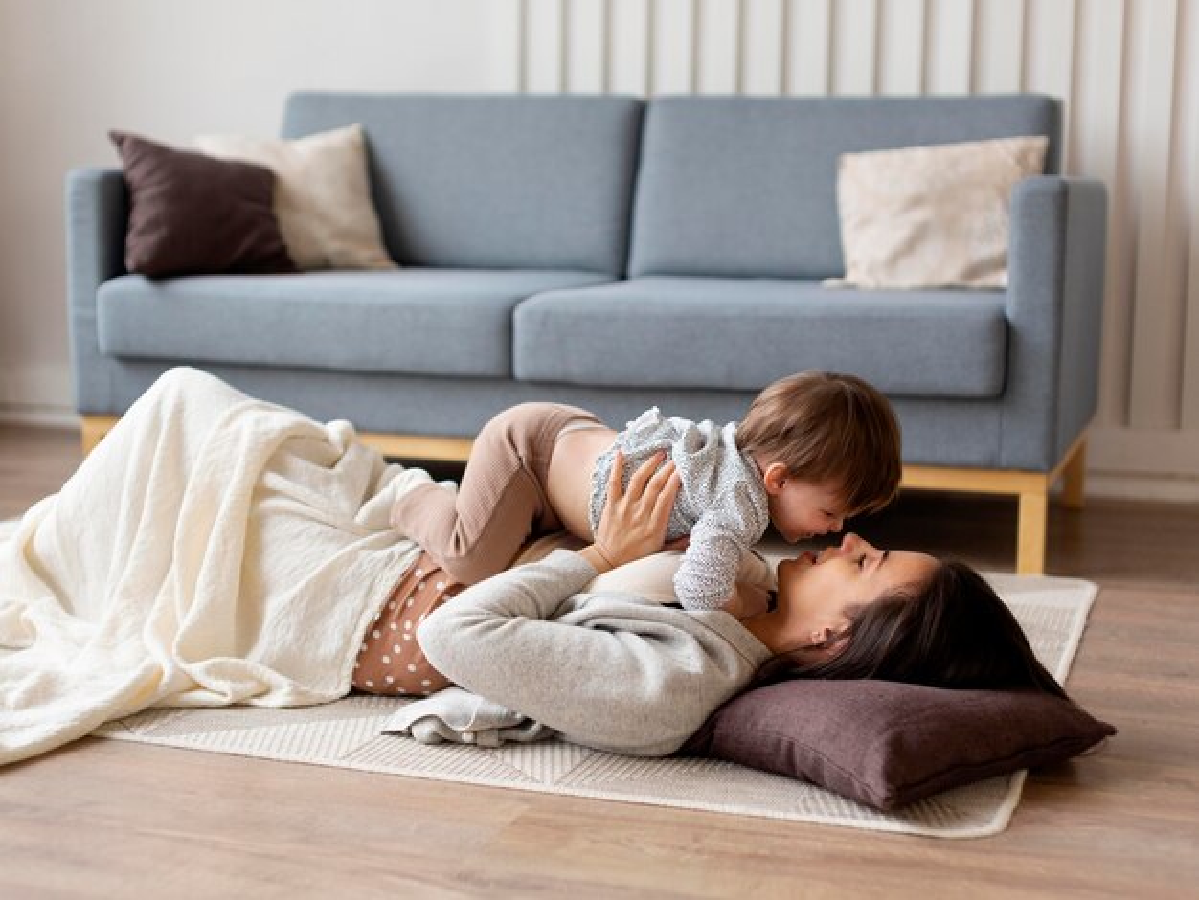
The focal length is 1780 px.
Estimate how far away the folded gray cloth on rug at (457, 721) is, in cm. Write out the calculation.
Edge pixels: (383, 724), (553, 733)
Actual span ≈ 21.3 cm
Span in pixels = √((553 - 383)² + (733 - 724)²) = 170 px
Distance = focal length · actual span / span in pixels = 1780 · 21.3 / 170 = 223.0 cm
